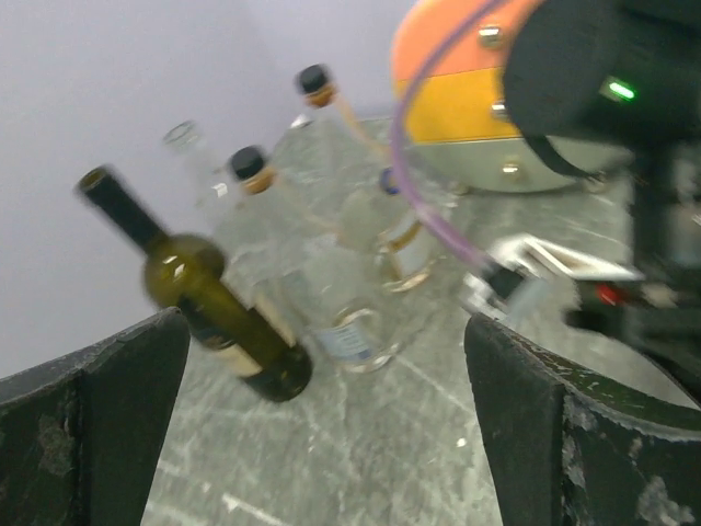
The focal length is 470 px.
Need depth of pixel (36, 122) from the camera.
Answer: about 21.5 inches
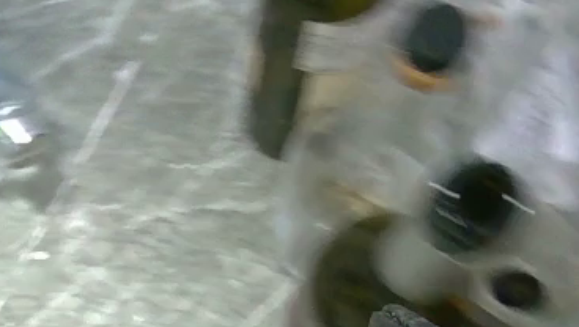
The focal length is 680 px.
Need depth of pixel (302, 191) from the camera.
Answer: about 20.4 inches
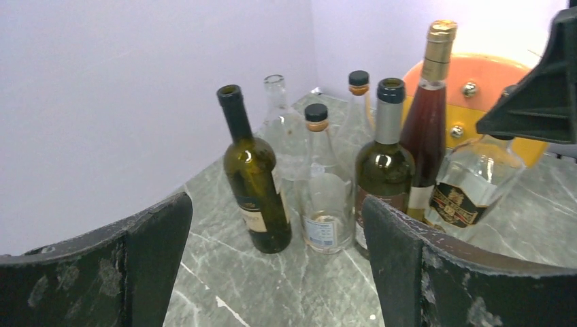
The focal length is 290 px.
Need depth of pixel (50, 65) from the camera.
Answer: about 17.1 inches
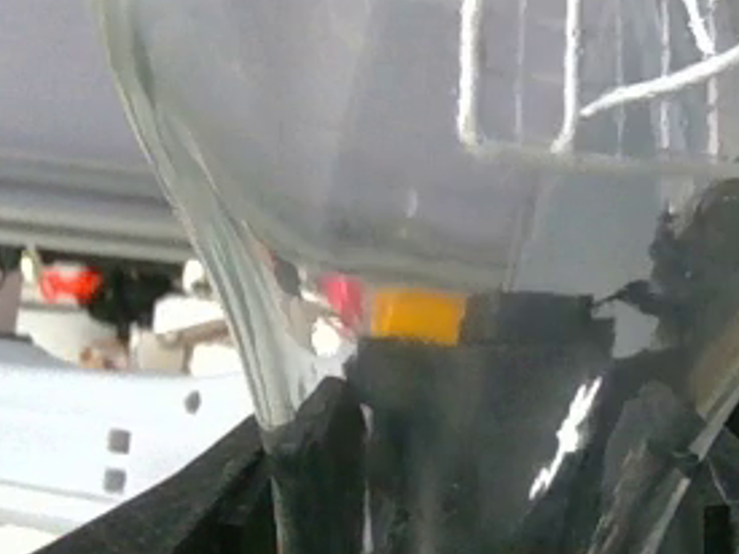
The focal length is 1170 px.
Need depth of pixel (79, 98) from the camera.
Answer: about 22.3 inches
